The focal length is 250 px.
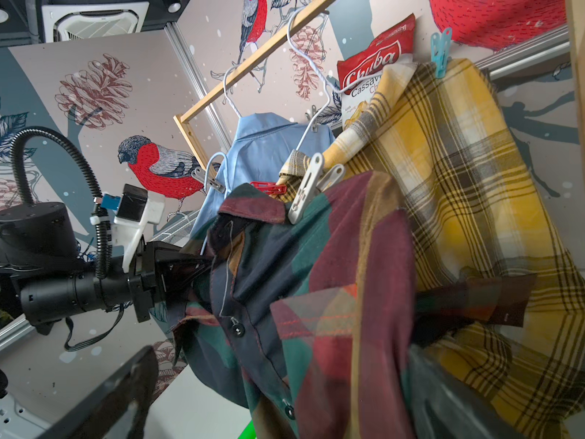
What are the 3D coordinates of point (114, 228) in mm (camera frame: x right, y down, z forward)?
(-204, 9, 270)

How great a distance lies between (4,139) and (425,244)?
0.964 metres

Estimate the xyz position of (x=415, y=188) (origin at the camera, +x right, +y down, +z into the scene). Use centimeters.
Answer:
(19.7, -4.6, 41.0)

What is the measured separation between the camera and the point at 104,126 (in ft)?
2.317

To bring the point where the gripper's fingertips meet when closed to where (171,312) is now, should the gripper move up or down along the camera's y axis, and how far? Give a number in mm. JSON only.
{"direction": "down", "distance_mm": 66}

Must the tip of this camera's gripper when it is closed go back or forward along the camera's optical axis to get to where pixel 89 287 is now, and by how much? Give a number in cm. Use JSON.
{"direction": "forward", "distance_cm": 17.7}

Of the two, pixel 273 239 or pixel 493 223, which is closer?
pixel 273 239

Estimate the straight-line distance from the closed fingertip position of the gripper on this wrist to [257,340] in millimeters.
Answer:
114

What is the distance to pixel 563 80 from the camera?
45.5 centimetres

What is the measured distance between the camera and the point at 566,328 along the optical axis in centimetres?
39.0

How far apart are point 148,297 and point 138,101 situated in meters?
0.740

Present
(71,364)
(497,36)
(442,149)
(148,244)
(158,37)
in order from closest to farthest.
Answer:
1. (148,244)
2. (442,149)
3. (497,36)
4. (71,364)
5. (158,37)

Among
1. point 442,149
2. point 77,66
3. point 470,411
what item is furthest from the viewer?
point 77,66

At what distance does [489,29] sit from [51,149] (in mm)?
1025

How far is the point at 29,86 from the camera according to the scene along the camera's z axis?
1.949ft

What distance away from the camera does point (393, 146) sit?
38.9 centimetres

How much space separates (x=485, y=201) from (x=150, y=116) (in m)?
0.923

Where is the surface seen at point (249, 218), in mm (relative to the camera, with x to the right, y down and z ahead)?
(-42, -1, 236)

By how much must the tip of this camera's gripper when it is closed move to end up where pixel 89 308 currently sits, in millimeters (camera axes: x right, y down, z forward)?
(-234, 48, 181)

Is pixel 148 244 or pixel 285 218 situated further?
pixel 148 244

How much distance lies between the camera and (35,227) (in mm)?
239

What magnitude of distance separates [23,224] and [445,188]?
0.569 m

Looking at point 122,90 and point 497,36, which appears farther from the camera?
point 122,90

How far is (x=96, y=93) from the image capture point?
693mm

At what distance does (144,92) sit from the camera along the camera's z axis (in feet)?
2.574

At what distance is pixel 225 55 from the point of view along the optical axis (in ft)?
2.639

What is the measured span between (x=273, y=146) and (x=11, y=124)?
677mm
